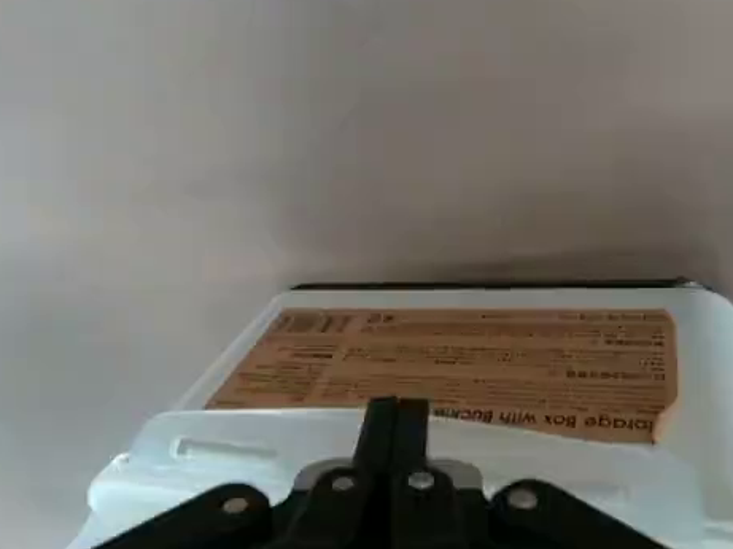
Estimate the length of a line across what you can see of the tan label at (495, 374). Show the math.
Real size ~ 15.3 cm
Edge pixels: (233, 373), (676, 376)
Size in the image = sqrt((676 - 233)**2 + (376 - 373)**2) = 443 px
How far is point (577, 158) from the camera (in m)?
0.216
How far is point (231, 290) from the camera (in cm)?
30.2
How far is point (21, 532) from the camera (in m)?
0.544
